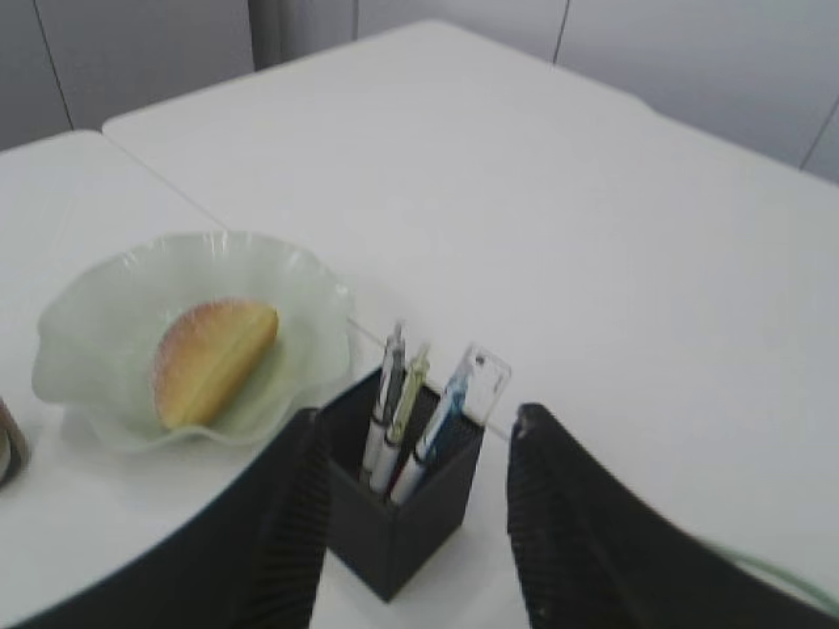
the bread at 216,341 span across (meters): 0.063
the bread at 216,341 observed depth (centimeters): 44.3
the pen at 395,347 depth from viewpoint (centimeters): 36.2
